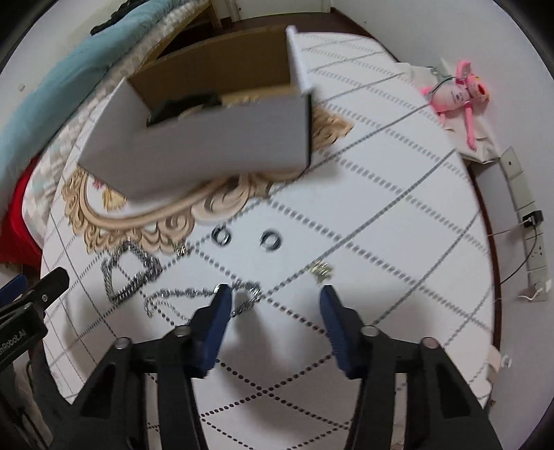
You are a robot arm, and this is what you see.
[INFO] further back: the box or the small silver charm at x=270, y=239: the small silver charm
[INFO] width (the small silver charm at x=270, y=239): 1.4 cm
